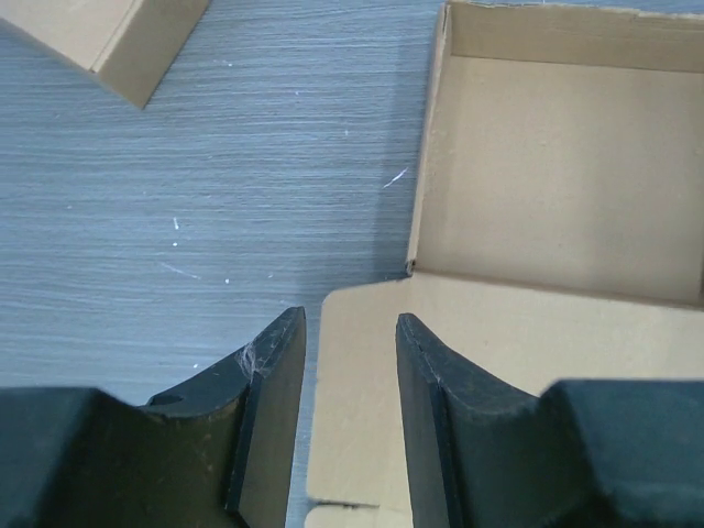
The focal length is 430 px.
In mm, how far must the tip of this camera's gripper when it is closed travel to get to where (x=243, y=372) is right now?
63

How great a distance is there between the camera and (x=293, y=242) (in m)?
0.35

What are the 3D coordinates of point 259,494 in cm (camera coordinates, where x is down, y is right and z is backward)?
(4.3, -1.8, -8.0)

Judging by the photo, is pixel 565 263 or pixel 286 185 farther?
pixel 286 185

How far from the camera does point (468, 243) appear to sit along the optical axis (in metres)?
0.33

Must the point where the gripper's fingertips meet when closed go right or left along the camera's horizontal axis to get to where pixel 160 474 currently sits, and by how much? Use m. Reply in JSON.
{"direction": "left", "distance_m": 0.019}

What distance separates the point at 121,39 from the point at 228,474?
355 mm

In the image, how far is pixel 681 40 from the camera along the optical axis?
0.969 ft

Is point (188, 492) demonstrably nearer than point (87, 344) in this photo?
Yes

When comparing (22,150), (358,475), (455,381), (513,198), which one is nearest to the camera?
(455,381)

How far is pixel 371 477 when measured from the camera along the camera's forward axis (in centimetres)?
30.2

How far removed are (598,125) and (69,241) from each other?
446 millimetres

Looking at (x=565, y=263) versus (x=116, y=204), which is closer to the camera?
(x=565, y=263)

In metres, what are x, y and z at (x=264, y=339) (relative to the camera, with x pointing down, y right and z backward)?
(0.019, -0.023, -0.112)

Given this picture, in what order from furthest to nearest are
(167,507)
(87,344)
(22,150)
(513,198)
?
(22,150), (87,344), (513,198), (167,507)

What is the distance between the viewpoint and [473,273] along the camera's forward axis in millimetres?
330

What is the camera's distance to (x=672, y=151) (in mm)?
323

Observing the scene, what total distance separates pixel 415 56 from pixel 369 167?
0.330ft

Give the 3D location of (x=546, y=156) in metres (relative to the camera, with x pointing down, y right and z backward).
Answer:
(-0.085, 0.150, -0.333)

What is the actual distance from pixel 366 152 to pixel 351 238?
71 mm

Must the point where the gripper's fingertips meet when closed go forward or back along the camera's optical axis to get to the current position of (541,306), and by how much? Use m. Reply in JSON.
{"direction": "forward", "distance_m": 0.117}

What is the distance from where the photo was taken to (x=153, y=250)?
36.0 centimetres

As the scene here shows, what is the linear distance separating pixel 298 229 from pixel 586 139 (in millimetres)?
236

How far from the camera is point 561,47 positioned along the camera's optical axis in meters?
0.32

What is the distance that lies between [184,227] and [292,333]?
27.5 cm

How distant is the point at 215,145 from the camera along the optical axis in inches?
14.31

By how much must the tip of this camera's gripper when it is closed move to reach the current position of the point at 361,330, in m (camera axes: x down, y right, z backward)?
(0.024, 0.008, -0.123)
